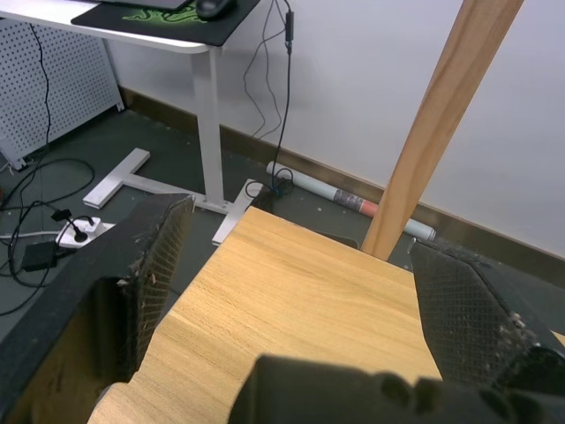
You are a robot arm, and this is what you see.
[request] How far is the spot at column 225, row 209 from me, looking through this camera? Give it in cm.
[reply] about 134 centimetres
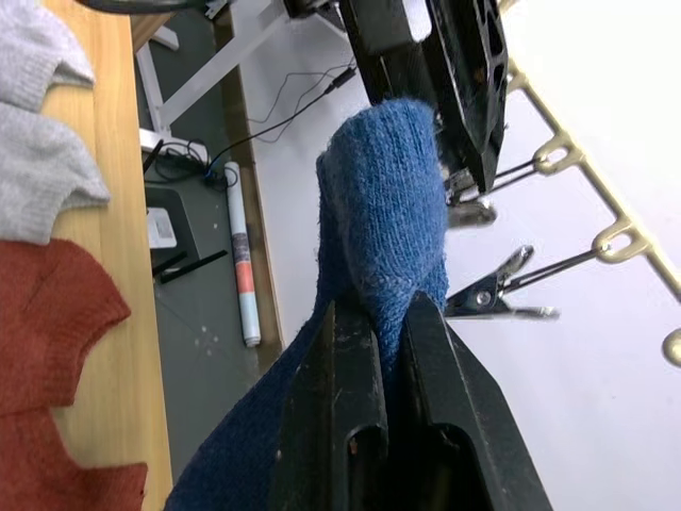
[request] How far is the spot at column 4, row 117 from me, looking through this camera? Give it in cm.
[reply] about 24 centimetres
